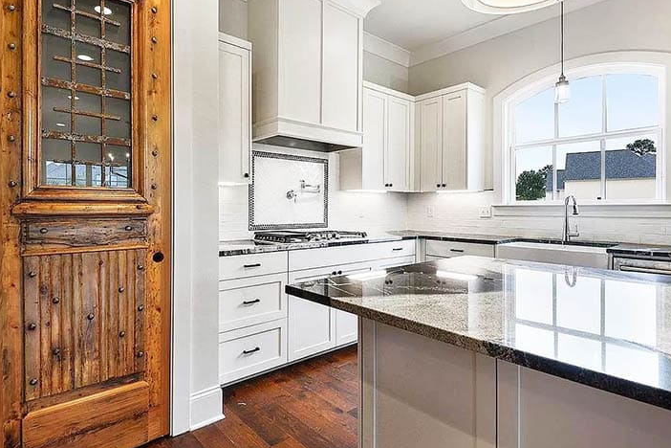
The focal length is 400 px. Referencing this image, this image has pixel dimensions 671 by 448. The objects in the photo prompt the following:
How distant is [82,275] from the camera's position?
191 cm

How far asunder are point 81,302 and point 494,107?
401 cm

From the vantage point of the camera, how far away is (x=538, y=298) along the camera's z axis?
1.23 m

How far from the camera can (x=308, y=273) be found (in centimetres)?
311

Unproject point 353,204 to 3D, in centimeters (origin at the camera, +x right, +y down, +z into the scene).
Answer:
(19, -22, 436)

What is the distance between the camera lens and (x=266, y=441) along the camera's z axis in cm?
214

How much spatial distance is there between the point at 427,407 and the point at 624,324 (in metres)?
0.59

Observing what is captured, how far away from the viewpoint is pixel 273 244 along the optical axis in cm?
297

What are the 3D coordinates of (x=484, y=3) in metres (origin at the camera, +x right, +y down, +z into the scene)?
(0.59, -0.87, 1.59)

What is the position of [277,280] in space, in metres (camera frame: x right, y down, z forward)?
(-0.42, 0.40, 2.92)

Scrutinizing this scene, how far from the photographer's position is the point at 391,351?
136cm

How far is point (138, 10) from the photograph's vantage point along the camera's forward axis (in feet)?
6.67

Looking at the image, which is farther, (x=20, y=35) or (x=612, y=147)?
(x=612, y=147)

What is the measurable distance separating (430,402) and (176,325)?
1488 millimetres

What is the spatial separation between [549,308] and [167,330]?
1.86m

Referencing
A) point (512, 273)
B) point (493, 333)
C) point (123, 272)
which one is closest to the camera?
point (493, 333)

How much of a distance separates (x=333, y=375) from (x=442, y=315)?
2118 millimetres

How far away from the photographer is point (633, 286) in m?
1.39

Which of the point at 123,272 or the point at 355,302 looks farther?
the point at 123,272

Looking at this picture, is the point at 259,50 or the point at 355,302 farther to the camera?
the point at 259,50

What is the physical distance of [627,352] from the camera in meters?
0.80

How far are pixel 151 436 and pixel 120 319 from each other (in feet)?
2.13

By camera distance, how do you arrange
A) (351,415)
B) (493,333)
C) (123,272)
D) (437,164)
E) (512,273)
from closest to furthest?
(493,333) → (512,273) → (123,272) → (351,415) → (437,164)
